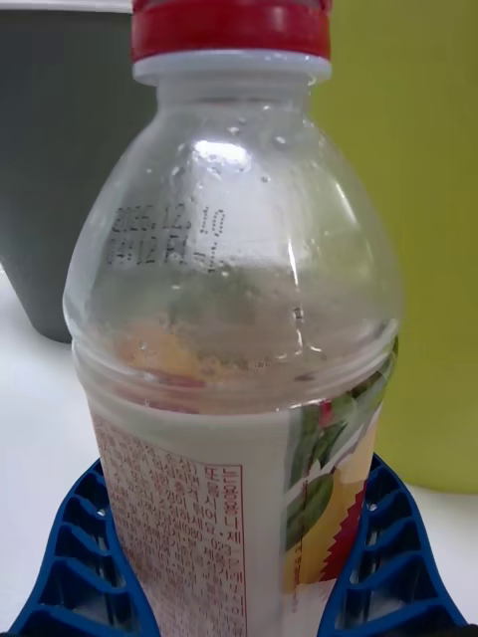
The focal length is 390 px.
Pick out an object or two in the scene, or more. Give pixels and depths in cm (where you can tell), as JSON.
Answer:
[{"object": "gray bin", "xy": [51, 150], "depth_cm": 23.4}, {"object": "plastic bottle", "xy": [240, 328]}]

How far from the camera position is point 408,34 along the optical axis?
11.6 cm

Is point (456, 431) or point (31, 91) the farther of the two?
point (31, 91)

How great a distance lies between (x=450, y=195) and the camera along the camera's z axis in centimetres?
13.3

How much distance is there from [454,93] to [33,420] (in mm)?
288

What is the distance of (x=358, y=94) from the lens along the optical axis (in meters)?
0.131

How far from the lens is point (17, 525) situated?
20.2 cm

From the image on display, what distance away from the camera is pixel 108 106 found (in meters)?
0.231

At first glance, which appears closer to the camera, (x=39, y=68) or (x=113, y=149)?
(x=39, y=68)

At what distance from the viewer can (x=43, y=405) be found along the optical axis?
279 millimetres

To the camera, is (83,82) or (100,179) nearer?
(83,82)

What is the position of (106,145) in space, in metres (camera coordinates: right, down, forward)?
(-0.081, -0.110, 0.243)

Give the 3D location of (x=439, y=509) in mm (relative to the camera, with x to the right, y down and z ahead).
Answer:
(109, 100, 205)

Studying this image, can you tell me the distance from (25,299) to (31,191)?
0.103 metres

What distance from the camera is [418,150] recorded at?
0.130m

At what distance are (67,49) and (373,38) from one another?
168mm

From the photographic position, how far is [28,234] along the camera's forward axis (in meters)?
0.269
